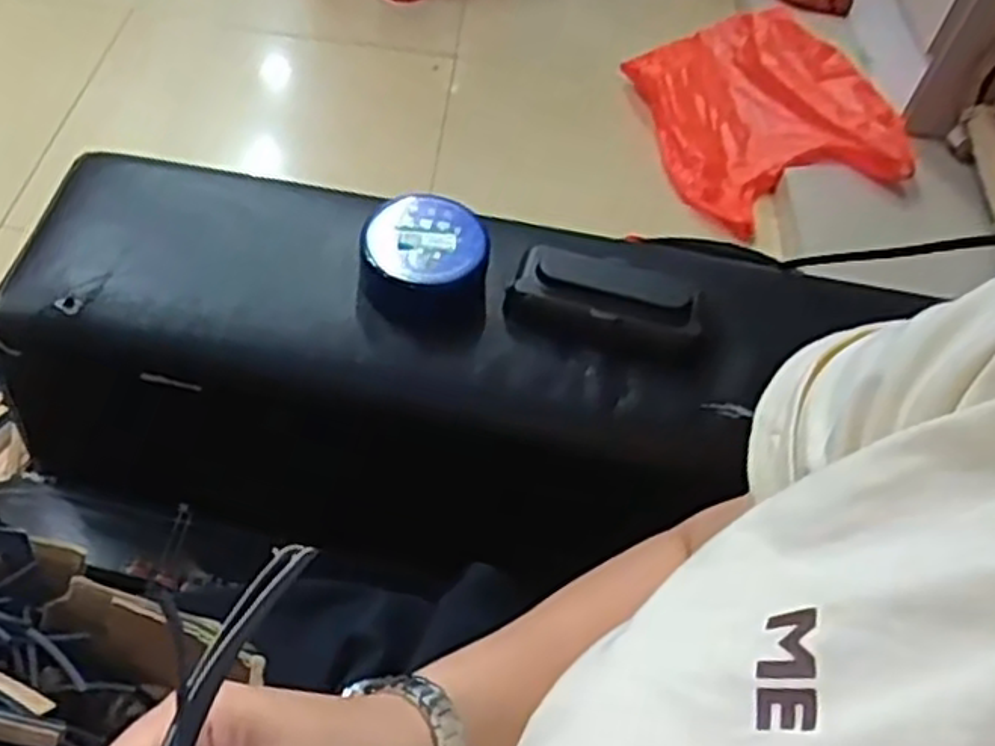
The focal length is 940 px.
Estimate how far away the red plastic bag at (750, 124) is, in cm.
140.5
